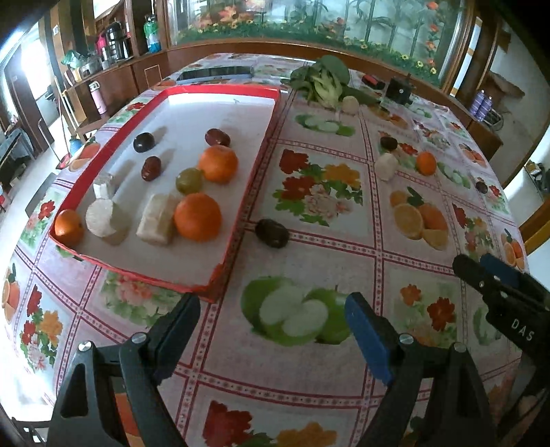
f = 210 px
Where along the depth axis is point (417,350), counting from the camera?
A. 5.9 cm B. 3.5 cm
A
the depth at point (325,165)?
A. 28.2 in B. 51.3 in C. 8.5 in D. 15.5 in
C
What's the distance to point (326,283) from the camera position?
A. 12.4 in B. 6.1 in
B
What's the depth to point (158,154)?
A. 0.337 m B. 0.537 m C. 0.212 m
C
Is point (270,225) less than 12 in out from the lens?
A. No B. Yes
B
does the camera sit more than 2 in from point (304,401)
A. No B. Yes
B
